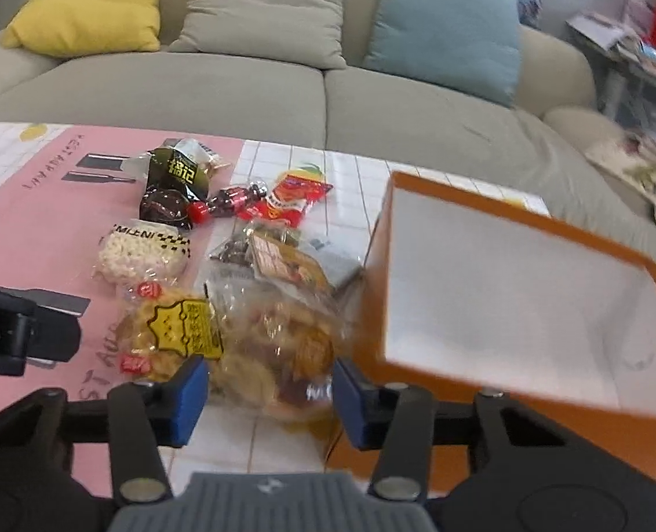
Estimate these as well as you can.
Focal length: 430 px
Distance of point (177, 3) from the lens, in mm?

1011

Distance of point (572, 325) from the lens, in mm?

409

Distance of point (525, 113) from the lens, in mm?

1099

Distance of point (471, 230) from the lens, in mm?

367

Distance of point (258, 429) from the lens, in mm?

270

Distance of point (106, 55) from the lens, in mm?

887

